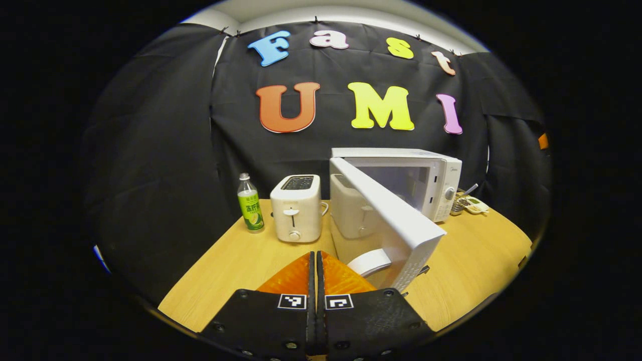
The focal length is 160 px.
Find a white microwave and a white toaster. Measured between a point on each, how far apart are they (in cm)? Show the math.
White microwave: pixel (441, 175), depth ≈ 36.0 cm
White toaster: pixel (296, 208), depth ≈ 36.4 cm
Offset across the image ≈ 41.1 cm
Depth offset = 36.4 - 36.0 = 0.4 cm
Total distance = √(offset across the image² + depth offset²) = √(41.1² + 0.4²) = 41.1 cm
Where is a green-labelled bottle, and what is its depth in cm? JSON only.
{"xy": [250, 203], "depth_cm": 41.6}
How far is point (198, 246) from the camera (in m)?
0.567
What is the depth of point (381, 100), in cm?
65.8
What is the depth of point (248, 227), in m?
0.435
